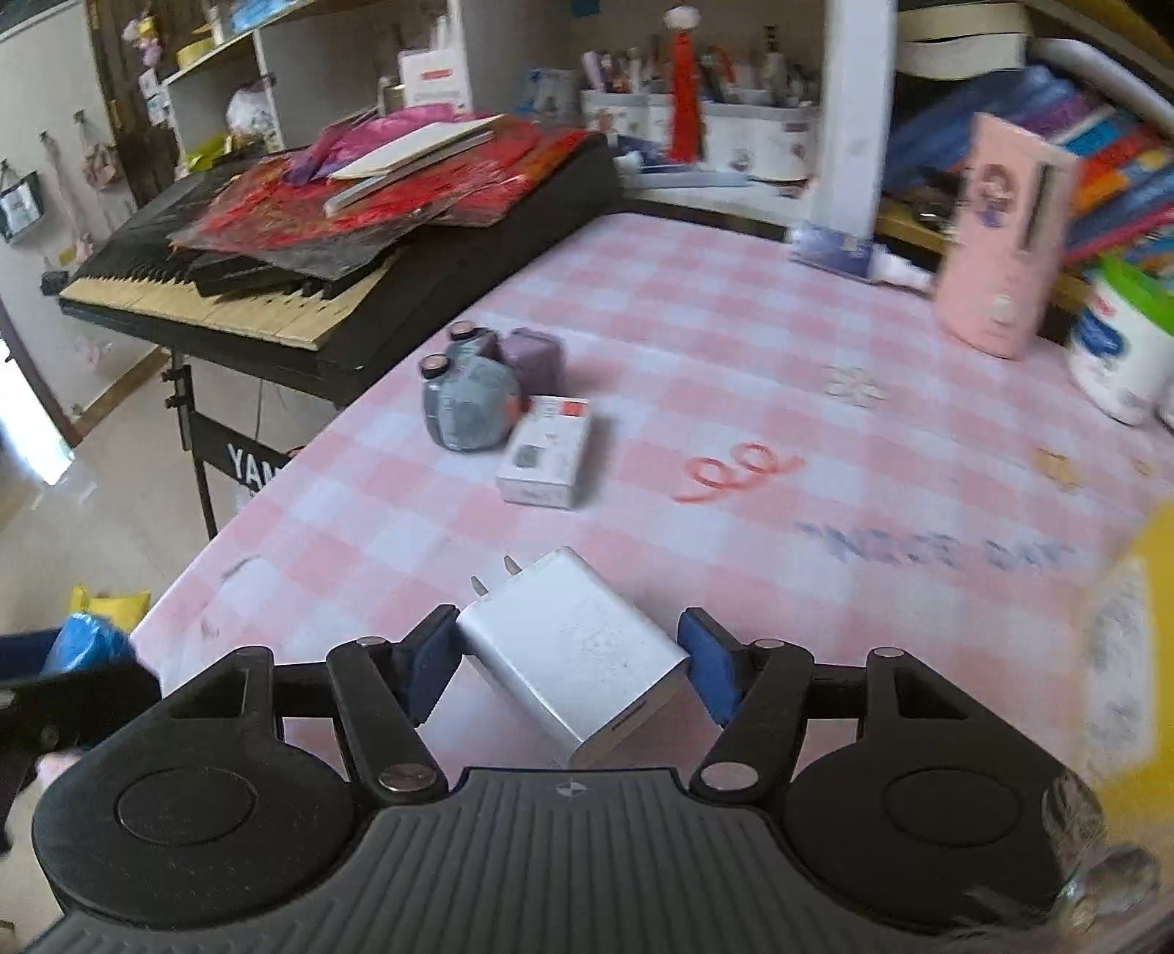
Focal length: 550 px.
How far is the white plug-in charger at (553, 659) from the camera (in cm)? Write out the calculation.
Real span ≈ 3.4 cm
Edge pixels: (511, 697), (622, 598)
Span in the image = √((622 - 511)² + (697 - 598)²) = 149 px
Distance from the camera = focal length × real span / span in the image = 550 × 3.4 / 149 = 12.6 cm
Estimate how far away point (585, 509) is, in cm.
22.6
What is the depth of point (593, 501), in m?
0.229
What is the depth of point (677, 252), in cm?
39.2
